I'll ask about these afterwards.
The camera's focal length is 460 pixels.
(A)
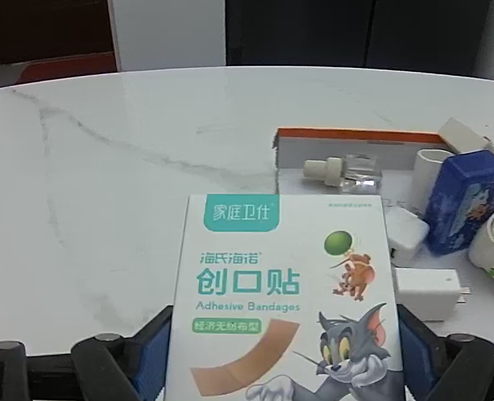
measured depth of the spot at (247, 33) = 1.4 meters
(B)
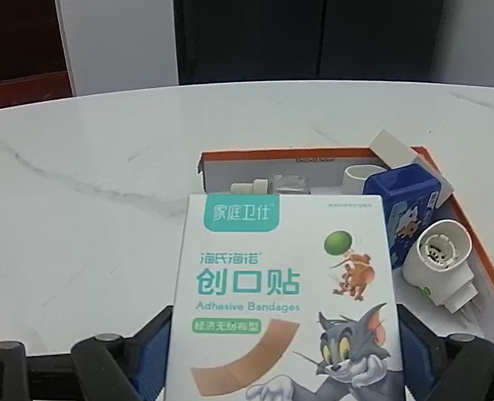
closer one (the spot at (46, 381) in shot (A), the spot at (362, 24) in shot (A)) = the spot at (46, 381) in shot (A)
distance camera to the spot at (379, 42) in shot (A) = 1.4 meters
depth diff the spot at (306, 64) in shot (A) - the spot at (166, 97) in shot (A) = 0.9 meters
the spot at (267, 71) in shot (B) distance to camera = 1.5 meters
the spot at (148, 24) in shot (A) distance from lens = 1.3 meters
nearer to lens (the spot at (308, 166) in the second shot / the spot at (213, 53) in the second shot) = the spot at (308, 166) in the second shot
